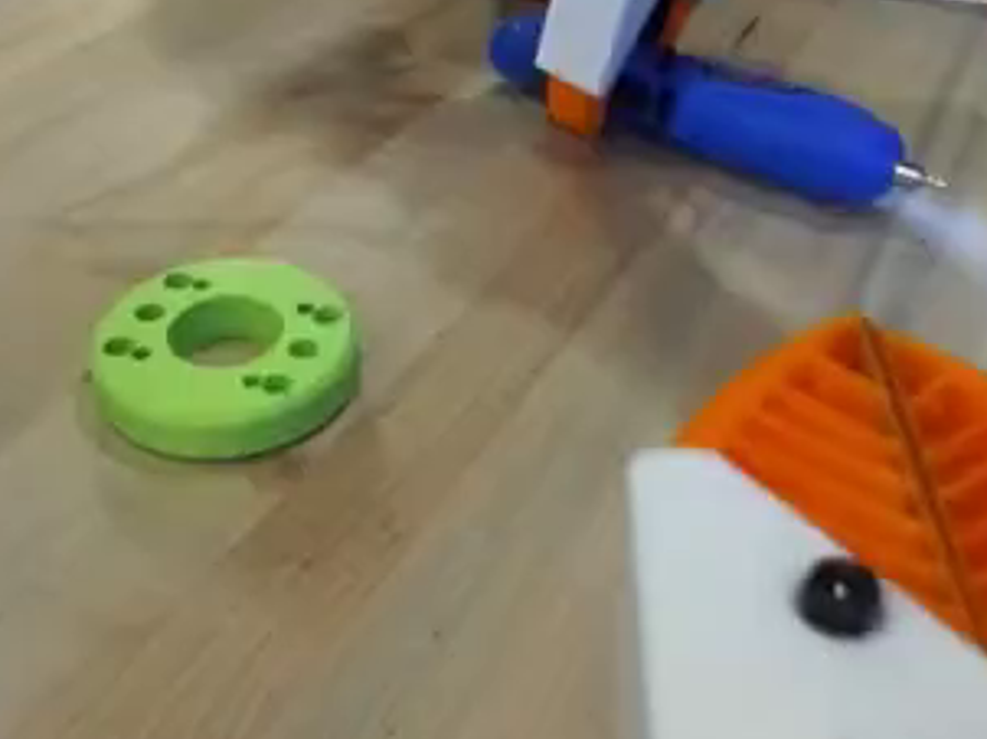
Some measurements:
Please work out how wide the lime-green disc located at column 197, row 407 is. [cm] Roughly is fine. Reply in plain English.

A grasp on the lime-green disc located at column 197, row 407 requires a jaw opening of about 8 cm.

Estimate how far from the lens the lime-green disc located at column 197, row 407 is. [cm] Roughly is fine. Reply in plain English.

The lime-green disc located at column 197, row 407 has a depth from the camera of 38 cm.

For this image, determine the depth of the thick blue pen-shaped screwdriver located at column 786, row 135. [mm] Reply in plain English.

The z-distance from the camera to the thick blue pen-shaped screwdriver located at column 786, row 135 is 519 mm.

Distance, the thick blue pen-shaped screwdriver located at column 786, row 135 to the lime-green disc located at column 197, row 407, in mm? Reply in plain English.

Measured in 3D, the distance from the thick blue pen-shaped screwdriver located at column 786, row 135 to the lime-green disc located at column 197, row 407 is 276 mm.

